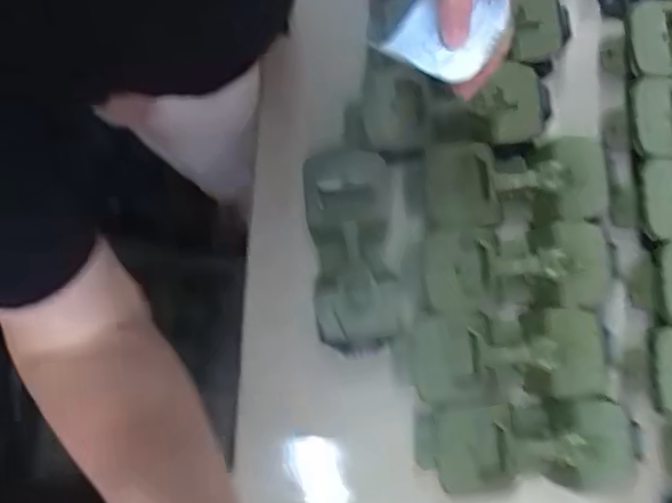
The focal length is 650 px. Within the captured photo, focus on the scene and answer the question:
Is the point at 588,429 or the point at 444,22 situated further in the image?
the point at 588,429

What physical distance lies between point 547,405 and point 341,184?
0.276 meters

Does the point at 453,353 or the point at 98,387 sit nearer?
the point at 98,387

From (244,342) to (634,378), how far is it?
14.98 inches

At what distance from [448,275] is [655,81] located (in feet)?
0.882

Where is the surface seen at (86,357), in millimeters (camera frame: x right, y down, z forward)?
(-135, 57, 358)

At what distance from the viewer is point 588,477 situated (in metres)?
0.556

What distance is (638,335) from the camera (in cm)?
64.5

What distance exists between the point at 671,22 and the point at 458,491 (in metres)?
0.484

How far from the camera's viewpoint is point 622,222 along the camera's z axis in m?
0.634

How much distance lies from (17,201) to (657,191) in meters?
0.528

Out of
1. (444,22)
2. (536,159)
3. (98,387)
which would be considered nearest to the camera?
(98,387)

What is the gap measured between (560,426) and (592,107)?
0.333 metres

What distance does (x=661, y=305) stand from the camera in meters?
0.590

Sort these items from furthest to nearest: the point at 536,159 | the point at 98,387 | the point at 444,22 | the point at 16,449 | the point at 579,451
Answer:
1. the point at 16,449
2. the point at 536,159
3. the point at 579,451
4. the point at 444,22
5. the point at 98,387

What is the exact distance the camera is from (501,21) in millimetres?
415

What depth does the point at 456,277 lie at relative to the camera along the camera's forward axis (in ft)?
1.966

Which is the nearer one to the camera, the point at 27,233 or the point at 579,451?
the point at 27,233

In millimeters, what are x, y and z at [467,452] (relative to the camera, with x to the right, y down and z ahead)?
(114, 174, 566)

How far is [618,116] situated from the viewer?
651mm

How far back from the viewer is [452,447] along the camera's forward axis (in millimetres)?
567

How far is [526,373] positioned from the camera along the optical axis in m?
0.600

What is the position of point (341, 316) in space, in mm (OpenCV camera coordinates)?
(5, 57, 572)
